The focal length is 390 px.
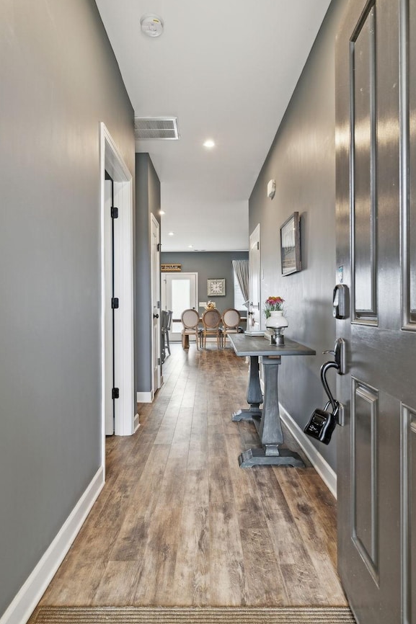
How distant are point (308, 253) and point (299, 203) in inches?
19.9

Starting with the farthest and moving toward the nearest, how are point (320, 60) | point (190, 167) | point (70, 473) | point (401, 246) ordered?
point (190, 167) > point (320, 60) > point (70, 473) > point (401, 246)

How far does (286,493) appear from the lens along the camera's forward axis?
7.03ft

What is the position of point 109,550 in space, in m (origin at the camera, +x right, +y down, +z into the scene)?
(-0.42, 1.01, 1.62)

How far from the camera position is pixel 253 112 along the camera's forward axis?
3.50 metres

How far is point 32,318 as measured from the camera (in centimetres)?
135

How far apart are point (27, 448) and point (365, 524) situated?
3.60 ft

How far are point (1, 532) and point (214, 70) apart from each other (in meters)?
3.03

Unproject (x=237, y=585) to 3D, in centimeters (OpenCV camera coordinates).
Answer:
(11, 100, 140)

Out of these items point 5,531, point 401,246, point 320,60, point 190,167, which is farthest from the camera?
point 190,167

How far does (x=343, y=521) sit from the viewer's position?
1313mm

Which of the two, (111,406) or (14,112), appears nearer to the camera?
(14,112)

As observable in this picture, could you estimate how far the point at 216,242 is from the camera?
406 inches

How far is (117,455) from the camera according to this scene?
2.73m

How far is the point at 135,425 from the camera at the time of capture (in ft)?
10.8

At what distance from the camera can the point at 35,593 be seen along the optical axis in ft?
4.32

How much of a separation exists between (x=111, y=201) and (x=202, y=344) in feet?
23.4

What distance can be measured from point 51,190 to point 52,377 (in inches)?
29.1

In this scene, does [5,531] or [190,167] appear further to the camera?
[190,167]

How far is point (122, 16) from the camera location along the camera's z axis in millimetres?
2294

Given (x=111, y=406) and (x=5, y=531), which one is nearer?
(x=5, y=531)

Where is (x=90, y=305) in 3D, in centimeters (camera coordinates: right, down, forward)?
(-62, -4, 204)

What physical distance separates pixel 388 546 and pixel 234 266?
10733 mm
